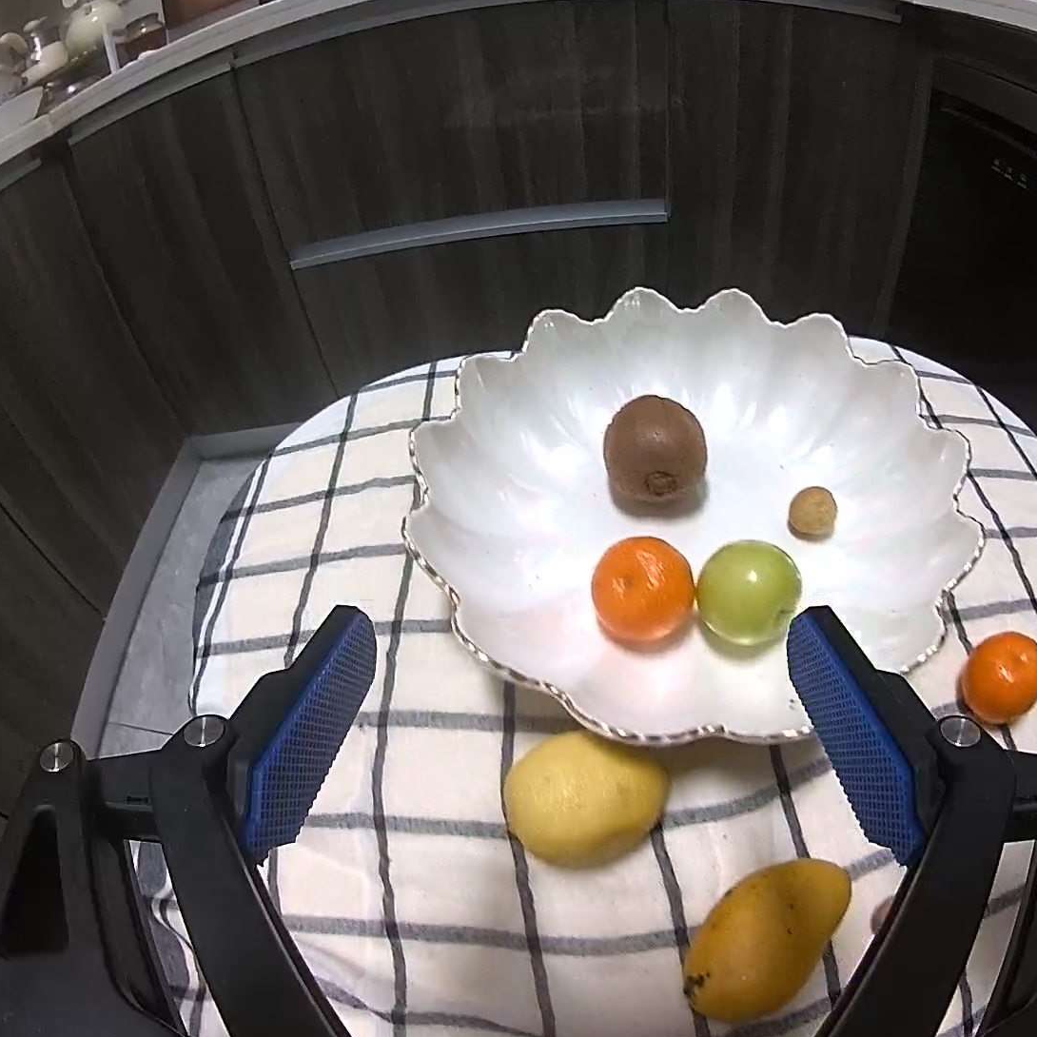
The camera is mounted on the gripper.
1. Does a 2 cm opening suffice to grasp the kiwi at (x=654, y=440) across its width?
no
2. how far between the white scalloped bowl at (x=517, y=518) and the kiwi at (x=654, y=440)
About 8.7 cm, straight-line.
